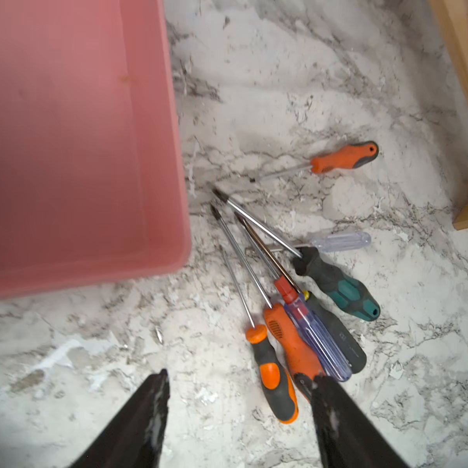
**Question:** Judging by the photo, are the gripper fingertips left of the orange-and-black screwdriver at (x=279, y=390) or right of it?
**Answer:** left

**Question:** What is the camera-frame offset (left/right, up/down, forward/back) of the salmon-pink storage box at (x=62, y=210) relative to the orange-and-black screwdriver at (x=279, y=390)? Give it in centimetres. Use signs: + is right and up and forward.
**Answer:** [-15.3, 13.7, -4.1]

**Question:** In terms of horizontal position, is the gripper to the right of the all-orange handle at (x=304, y=367)?
**Answer:** no

